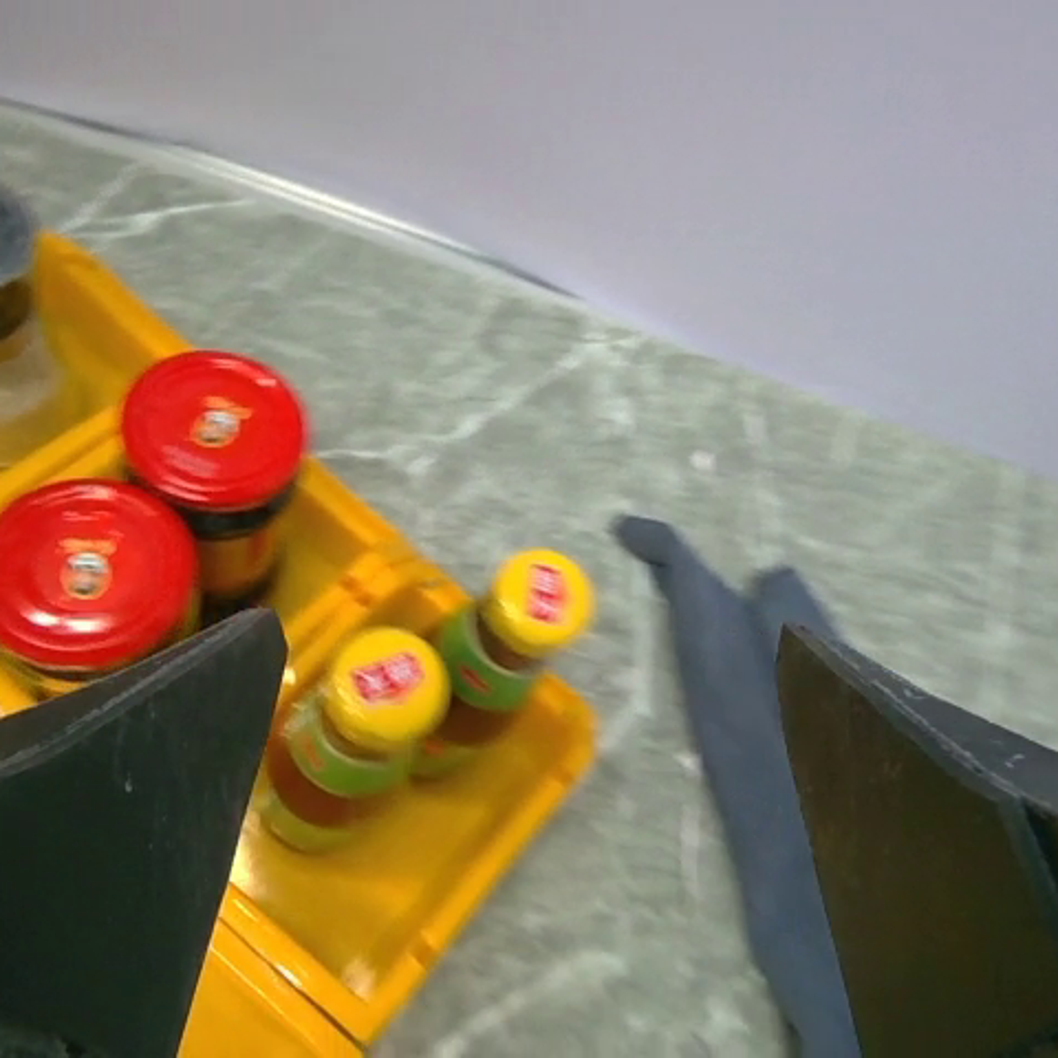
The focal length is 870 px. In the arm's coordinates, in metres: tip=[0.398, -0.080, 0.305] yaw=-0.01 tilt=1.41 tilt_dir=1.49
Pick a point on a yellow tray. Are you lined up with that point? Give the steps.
Yellow tray: at (353, 924)
Where the gripper would land if lowered vertically: (344, 840)
Error right in the image ~ 0.018 m
Error up in the image ~ -0.022 m
Image right, in the arm's axes = (cos(yaw), sin(yaw)) = (cos(-0.01), sin(-0.01)) = (1.000, -0.010)
Image up, in the arm's axes = (-sin(yaw), cos(yaw)) = (0.010, 1.000)
Move = error right * image right + error up * image up = 0.018 * (1.000, -0.010) + (-0.022) * (0.010, 1.000) = (0.018, -0.022) m
Target = tip + move = (0.398, -0.080) + (0.018, -0.022) = (0.416, -0.102) m
Distance to move = sqrt(0.018**2 + (-0.022)**2) = 0.028 m
Lined up (within 0.02 m)? 0.028 >= 0.02, so no
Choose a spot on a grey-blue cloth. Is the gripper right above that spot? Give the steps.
Grey-blue cloth: at (726, 633)
Where the gripper would land if lowered vertically: (344, 840)
Error right in the image ~ 0.207 m
Error up in the image ~ 0.137 m
Image right, in the arm's axes = (cos(yaw), sin(yaw)) = (cos(-0.01), sin(-0.01)) = (1.000, -0.010)
Image up, in the arm's axes = (-sin(yaw), cos(yaw)) = (0.010, 1.000)
Move = error right * image right + error up * image up = 0.207 * (1.000, -0.010) + 0.137 * (0.010, 1.000) = (0.208, 0.135) m
Target = tip + move = (0.398, -0.080) + (0.208, 0.135) = (0.606, 0.055) m
Distance to move = sqrt(0.208**2 + 0.135**2) = 0.248 m
Lined up (within 0.02 m)? 0.248 >= 0.02, so no
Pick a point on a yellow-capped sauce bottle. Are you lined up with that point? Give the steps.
Yellow-capped sauce bottle: at (494, 644)
Where the gripper would land if lowered vertically: (344, 840)
Error right in the image ~ 0.028 m
Error up in the image ~ 0.048 m
Image right, in the arm's axes = (cos(yaw), sin(yaw)) = (cos(-0.01), sin(-0.01)) = (1.000, -0.010)
Image up, in the arm's axes = (-sin(yaw), cos(yaw)) = (0.010, 1.000)
Move = error right * image right + error up * image up = 0.028 * (1.000, -0.010) + 0.048 * (0.010, 1.000) = (0.028, 0.048) m
Target = tip + move = (0.398, -0.080) + (0.028, 0.048) = (0.426, -0.032) m
Distance to move = sqrt(0.028**2 + 0.048**2) = 0.056 m
Lined up (within 0.02 m)? 0.056 >= 0.02, so no
